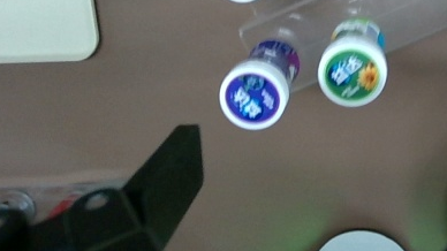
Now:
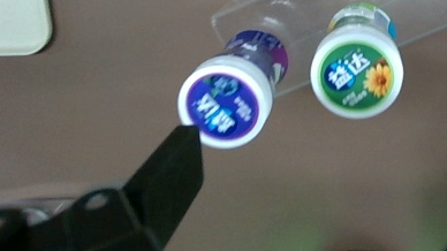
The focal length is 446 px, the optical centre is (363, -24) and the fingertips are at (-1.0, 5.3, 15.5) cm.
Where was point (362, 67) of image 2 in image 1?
[356, 69]
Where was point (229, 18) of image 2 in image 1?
[253, 31]
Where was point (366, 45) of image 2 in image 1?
[359, 52]
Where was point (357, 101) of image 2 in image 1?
[352, 94]
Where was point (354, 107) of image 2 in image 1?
[350, 98]
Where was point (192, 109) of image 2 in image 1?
[230, 101]
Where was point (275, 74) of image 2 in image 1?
[291, 74]
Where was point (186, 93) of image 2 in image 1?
[225, 88]
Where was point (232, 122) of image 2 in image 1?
[259, 110]
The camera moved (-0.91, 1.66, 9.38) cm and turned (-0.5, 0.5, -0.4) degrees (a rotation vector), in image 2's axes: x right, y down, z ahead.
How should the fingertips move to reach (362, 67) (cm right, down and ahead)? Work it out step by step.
In image 1: (356, 69)
Lens distortion: small
Corrected for the turn = (356, 69) rotated by (0.5, -0.5, 0.4) degrees = (351, 65)
Shift in x = 351 - 362 = -11 px
Pixels from centre = 351 - 363 = -12 px
Depth = (focal length * move right - pixels from centre * move ahead) / shift = (446 * (-0.91) - (-12) * 9.38) / (-11) = (-405.86 - (-112.56)) / (-11) = -293.3 / (-11) = 26.7 cm
Right of the camera = (x - centre x) * depth / focal length = (362 - 363) * 26.7 / 446 = -0.1 cm
Down from the camera = (y - centre y) * depth / focal length = (67 - (-24)) * 26.7 / 446 = 5.4 cm
Offset = (right, down, depth) - fingertips = (-0.1, 5.4, 26.7) - (-1.0, 5.3, 15.5) = (0.9, 0.1, 11.2) cm
Would the fingertips close on that exact spot? no
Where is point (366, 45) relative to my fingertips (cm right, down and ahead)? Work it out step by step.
In image 1: (359, 52)
Lens distortion: small, but the shift is too small to rely on once the turn is undone
Estimated depth ~ 26.0 cm
Right of the camera = (x - centre x) * depth / focal length = (366 - 363) * 26.0 / 446 = 0.2 cm
Down from the camera = (y - centre y) * depth / focal length = (45 - (-24)) * 26.0 / 446 = 4.0 cm
Offset = (right, down, depth) - fingertips = (0.2, 4.0, 26.0) - (-1.0, 5.3, 15.5) = (1.2, -1.3, 10.5) cm
Would the fingertips close on that exact spot? no
